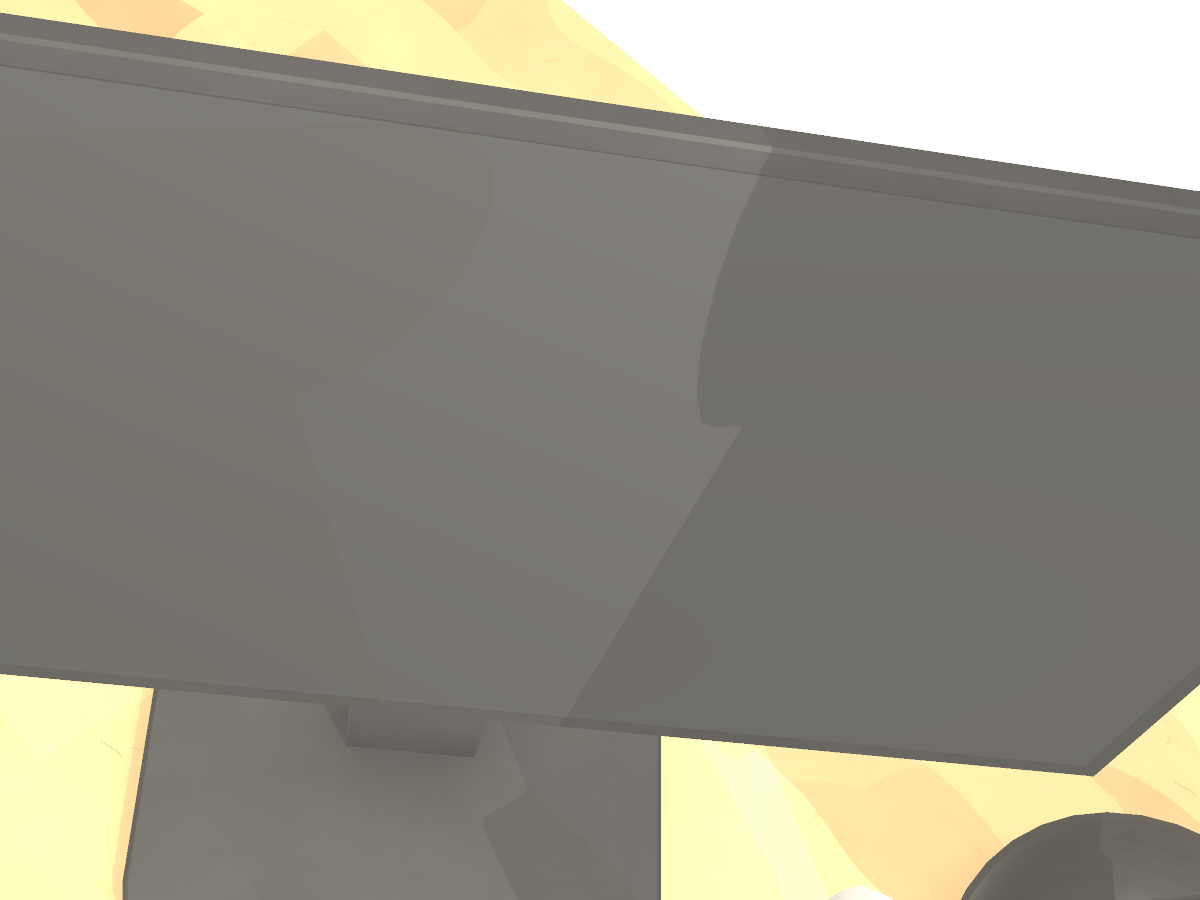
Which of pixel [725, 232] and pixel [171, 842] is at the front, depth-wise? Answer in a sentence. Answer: Pixel [725, 232] is the nearer one.
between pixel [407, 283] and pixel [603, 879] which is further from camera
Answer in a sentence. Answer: My answer is pixel [603, 879].
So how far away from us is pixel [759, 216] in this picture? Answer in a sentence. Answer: The camera is 442 mm from pixel [759, 216].
